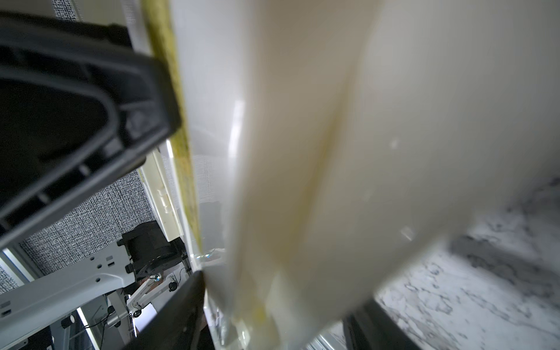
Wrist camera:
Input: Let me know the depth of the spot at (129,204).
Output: Roughly 64.3 cm
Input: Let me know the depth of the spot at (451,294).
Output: Roughly 9.5 cm
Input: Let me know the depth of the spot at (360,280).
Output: Roughly 11.2 cm
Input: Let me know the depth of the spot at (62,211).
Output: Roughly 6.0 cm
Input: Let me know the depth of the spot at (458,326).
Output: Roughly 9.8 cm
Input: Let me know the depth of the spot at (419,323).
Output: Roughly 11.4 cm
